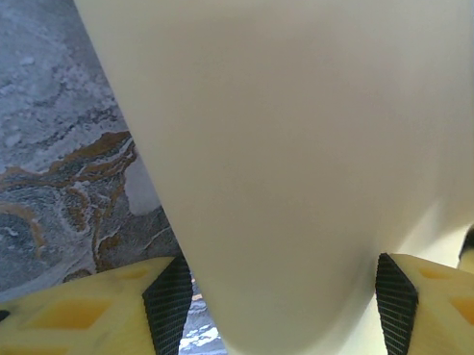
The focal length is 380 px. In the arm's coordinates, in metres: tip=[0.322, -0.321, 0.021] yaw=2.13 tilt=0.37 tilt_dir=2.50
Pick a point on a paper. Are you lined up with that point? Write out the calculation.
Paper: pixel (281, 93)
Where the gripper would land: (275, 264)
Error right in the image ≈ 0.001 m
Error up in the image ≈ 0.044 m
Image right, in the arm's axes = (cos(yaw), sin(yaw)) = (cos(2.13), sin(2.13)) = (-0.531, 0.848)
Image up, in the arm's axes = (-sin(yaw), cos(yaw)) = (-0.848, -0.531)
Move = error right * image right + error up * image up = 0.001 * (-0.531, 0.848) + 0.044 * (-0.848, -0.531) = (-0.038, -0.023) m
Goal = tip + move = (0.322, -0.321) + (-0.038, -0.023) = (0.284, -0.344) m
Distance to move = sqrt((-0.038)^2 + (-0.023)^2) = 0.044 m
Lined up (within 0.02 m)? 0.044 >= 0.02, so no
